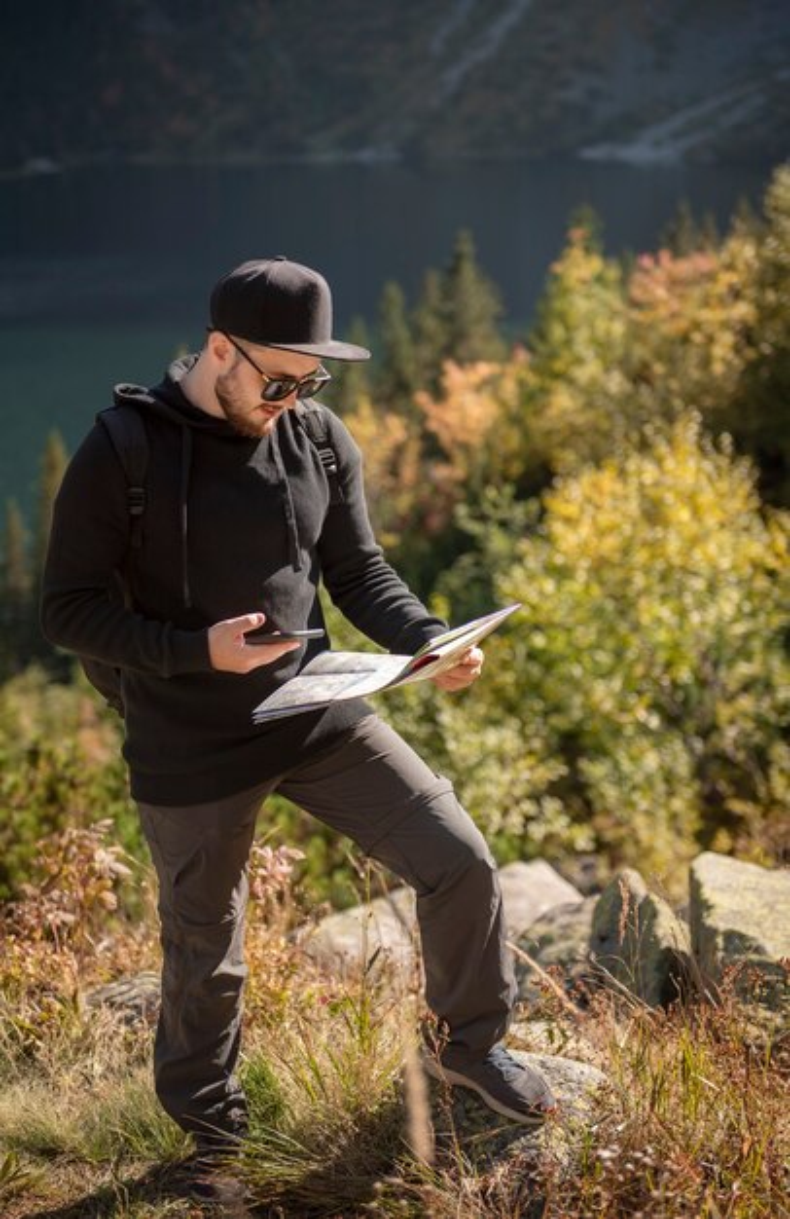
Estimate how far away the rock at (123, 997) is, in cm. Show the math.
Edge pixels: (86, 997), (160, 997)
Actual size ≈ 23.7 cm
Apparent size = 160 - 86 = 74 px
Focal length ≈ 1370 px
Distance from the camera = focal length × actual size / apparent size = 1370 × 23.7 / 74 = 438.8 cm
